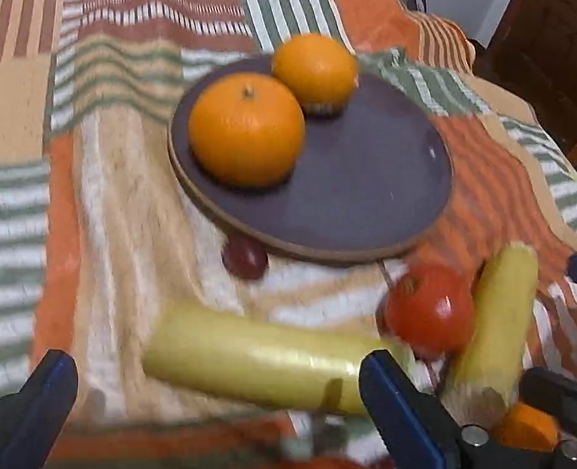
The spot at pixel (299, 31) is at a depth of 15 inches.
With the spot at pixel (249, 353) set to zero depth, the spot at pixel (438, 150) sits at 5 inches.
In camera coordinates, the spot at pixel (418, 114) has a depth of 11 inches.
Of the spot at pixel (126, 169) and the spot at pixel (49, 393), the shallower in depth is the spot at pixel (49, 393).
